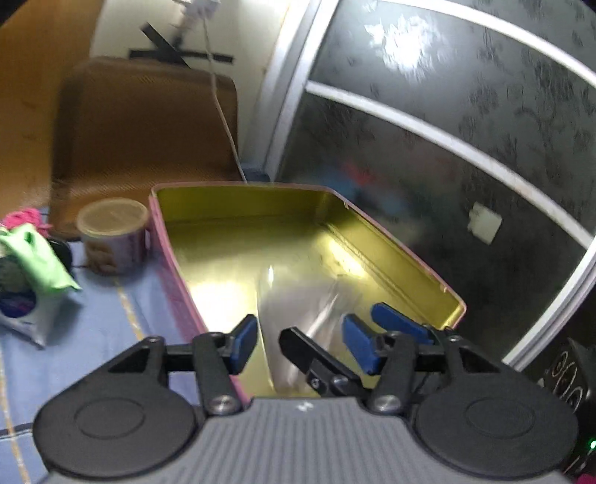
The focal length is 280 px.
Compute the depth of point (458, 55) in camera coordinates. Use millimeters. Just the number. 342
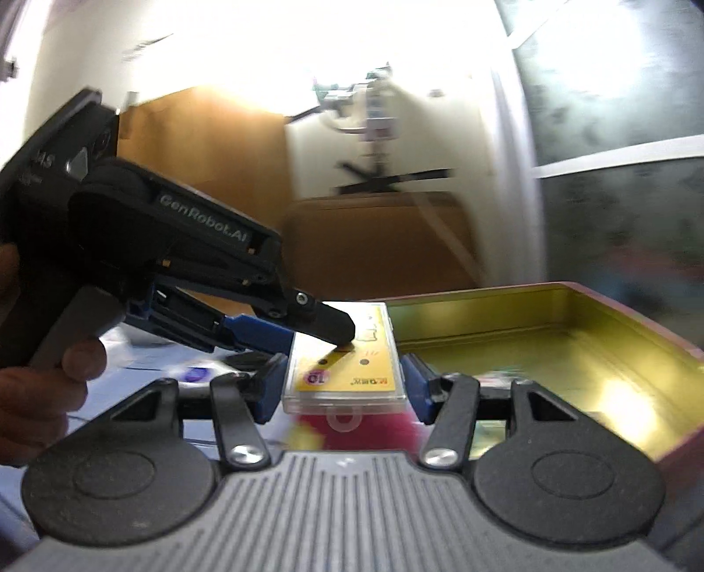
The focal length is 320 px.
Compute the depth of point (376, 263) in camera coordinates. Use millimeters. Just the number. 593
